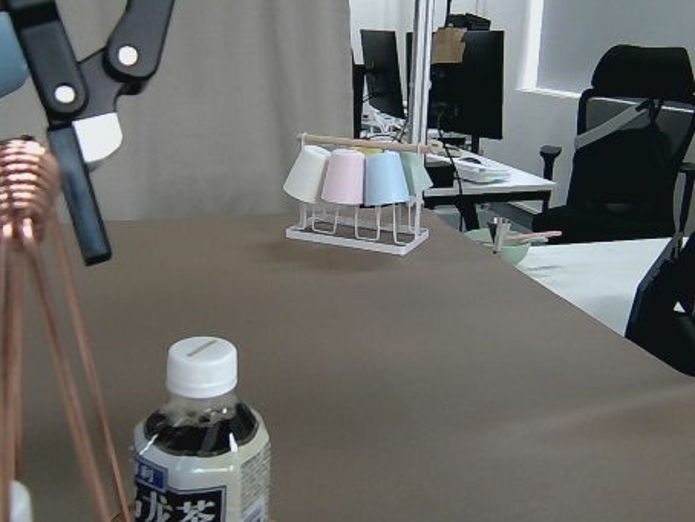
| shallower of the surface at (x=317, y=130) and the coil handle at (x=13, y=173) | The coil handle at (x=13, y=173). |
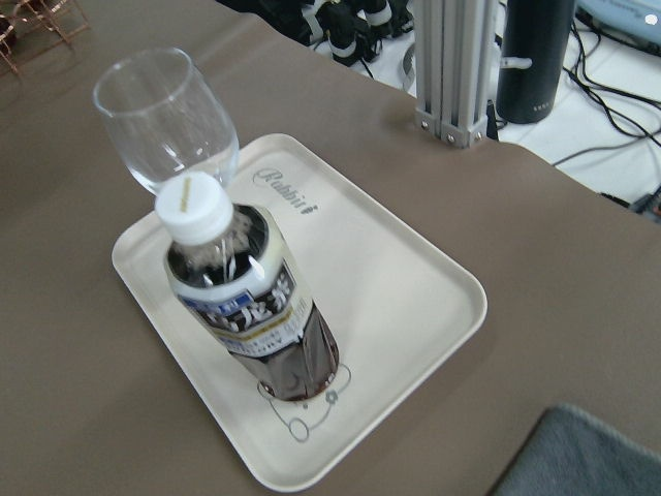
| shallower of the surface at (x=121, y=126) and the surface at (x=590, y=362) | The surface at (x=121, y=126). |
